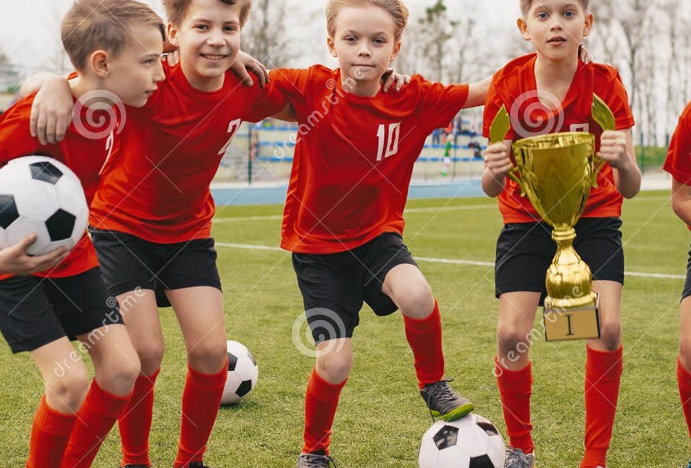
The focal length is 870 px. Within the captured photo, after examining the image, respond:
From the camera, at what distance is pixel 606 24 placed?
137ft

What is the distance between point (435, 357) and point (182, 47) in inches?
61.8

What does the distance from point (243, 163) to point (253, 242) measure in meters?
20.4

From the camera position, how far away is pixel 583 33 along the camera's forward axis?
10.7 feet

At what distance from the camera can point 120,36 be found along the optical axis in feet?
9.74

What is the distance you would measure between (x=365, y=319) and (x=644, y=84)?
41.9m

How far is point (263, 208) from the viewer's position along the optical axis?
60.9 ft

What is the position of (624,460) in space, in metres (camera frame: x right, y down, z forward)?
(1.21, 0.98, 3.68)

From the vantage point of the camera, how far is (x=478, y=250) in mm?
11516

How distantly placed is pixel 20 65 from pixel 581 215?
2204 cm

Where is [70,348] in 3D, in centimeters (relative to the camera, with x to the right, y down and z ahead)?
(-90, 38, 297)

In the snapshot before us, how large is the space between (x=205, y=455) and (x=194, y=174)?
1.28 m

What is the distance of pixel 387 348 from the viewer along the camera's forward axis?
5.75 m

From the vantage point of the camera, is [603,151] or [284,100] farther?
[284,100]

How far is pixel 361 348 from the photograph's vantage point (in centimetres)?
578

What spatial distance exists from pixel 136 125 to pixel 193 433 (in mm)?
1205

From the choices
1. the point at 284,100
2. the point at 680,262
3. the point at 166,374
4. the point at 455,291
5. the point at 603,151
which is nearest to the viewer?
the point at 603,151

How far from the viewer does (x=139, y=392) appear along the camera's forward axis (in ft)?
11.4

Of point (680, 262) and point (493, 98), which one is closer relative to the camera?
point (493, 98)

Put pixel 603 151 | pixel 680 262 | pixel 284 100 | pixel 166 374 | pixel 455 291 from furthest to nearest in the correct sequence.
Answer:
pixel 680 262 > pixel 455 291 > pixel 166 374 > pixel 284 100 > pixel 603 151

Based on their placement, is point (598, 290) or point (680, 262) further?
point (680, 262)

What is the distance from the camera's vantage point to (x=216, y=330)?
11.2 ft

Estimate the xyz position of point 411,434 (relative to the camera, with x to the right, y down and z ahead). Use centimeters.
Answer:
(31, 94, 409)
